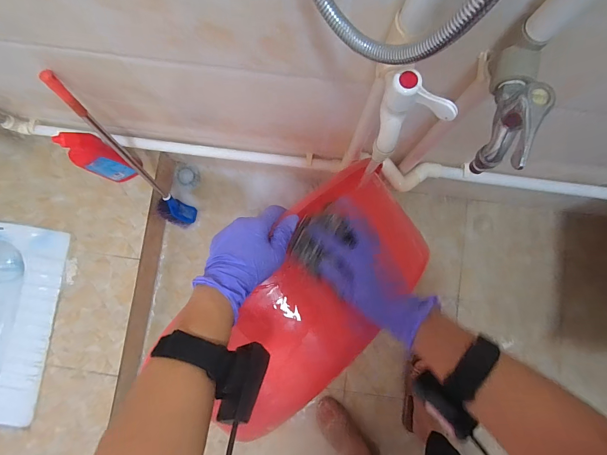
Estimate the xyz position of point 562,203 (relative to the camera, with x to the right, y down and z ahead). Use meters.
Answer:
(0.720, -0.068, 0.889)

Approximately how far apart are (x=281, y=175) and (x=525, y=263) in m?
0.747

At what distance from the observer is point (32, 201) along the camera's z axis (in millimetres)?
843

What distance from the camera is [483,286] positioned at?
0.914 m

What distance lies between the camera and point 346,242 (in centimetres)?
38.3

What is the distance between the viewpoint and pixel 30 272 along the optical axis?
79.6 cm

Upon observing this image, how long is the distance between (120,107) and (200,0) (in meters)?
0.424

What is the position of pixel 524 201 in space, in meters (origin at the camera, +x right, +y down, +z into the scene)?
(0.631, -0.075, 0.909)

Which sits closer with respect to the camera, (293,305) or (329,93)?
(293,305)

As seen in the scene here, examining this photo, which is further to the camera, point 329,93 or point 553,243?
point 553,243

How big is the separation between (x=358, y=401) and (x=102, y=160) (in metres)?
0.905

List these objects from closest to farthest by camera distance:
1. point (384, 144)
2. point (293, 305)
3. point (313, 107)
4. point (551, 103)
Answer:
point (551, 103)
point (384, 144)
point (293, 305)
point (313, 107)

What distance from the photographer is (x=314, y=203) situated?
41.3 cm

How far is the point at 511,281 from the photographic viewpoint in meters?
0.920

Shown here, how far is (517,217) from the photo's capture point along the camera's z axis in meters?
0.919

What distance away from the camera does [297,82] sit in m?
0.461

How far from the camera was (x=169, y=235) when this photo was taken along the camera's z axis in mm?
929

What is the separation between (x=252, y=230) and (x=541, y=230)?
36.31 inches

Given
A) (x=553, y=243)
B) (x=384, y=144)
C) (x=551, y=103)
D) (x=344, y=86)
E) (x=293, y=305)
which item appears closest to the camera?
(x=551, y=103)

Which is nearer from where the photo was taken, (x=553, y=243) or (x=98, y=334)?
(x=98, y=334)

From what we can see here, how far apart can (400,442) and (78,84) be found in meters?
1.149

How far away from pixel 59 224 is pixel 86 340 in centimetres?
31.4

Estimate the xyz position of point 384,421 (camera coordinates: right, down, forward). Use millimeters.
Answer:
(228, 545, 895)
